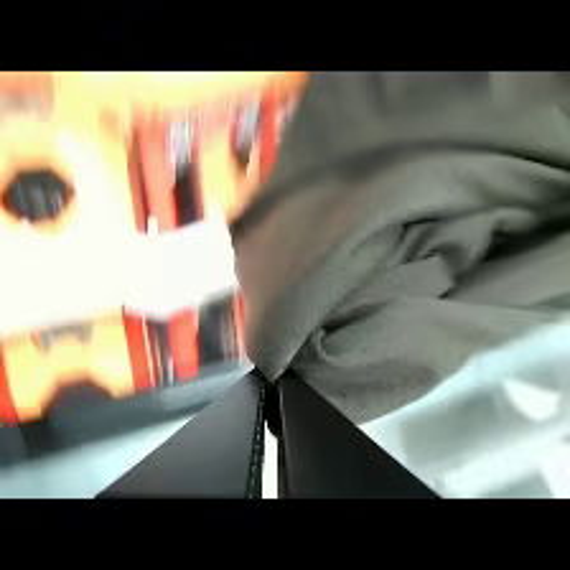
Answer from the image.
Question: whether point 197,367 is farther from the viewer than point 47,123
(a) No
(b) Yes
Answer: (b)

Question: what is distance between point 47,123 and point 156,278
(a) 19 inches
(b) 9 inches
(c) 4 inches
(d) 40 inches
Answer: (c)

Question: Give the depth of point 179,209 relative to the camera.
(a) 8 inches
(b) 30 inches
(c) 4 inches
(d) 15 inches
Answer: (d)

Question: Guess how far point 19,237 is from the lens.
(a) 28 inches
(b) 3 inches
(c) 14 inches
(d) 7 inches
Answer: (c)

